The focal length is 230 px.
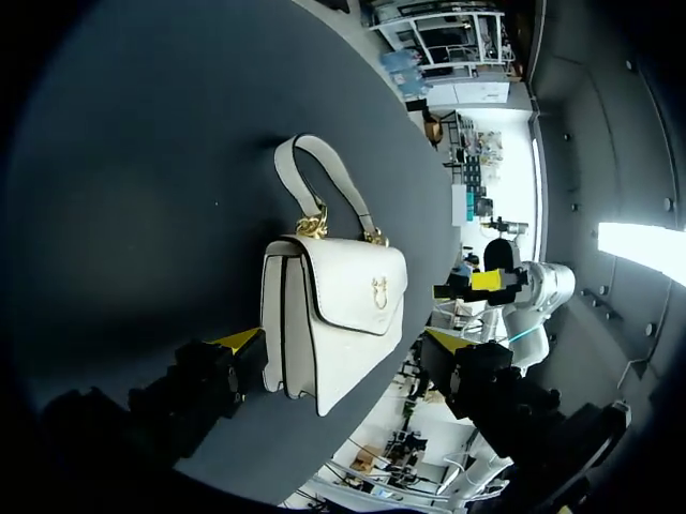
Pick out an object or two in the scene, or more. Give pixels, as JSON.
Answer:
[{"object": "bright panel", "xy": [643, 241]}]

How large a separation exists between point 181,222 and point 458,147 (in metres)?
5.49

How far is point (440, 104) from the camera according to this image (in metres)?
3.76

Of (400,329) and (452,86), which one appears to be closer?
(400,329)

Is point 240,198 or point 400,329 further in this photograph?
point 400,329

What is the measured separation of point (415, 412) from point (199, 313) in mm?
5705

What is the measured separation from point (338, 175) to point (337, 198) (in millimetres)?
28

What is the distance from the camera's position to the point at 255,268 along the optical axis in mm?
167

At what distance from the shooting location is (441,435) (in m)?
3.74

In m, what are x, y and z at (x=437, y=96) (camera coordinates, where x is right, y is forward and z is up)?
(1.960, 3.537, 3.272)

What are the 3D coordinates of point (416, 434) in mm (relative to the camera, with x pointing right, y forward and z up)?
(1781, 4009, -4329)

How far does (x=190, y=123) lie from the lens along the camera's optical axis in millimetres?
105

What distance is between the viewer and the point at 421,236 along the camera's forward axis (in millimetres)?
624

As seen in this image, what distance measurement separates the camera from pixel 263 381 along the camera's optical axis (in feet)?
0.56

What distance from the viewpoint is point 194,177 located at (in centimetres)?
11.6

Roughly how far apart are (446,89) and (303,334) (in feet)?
16.59

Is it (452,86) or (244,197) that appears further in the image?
(452,86)

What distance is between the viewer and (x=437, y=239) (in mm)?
893
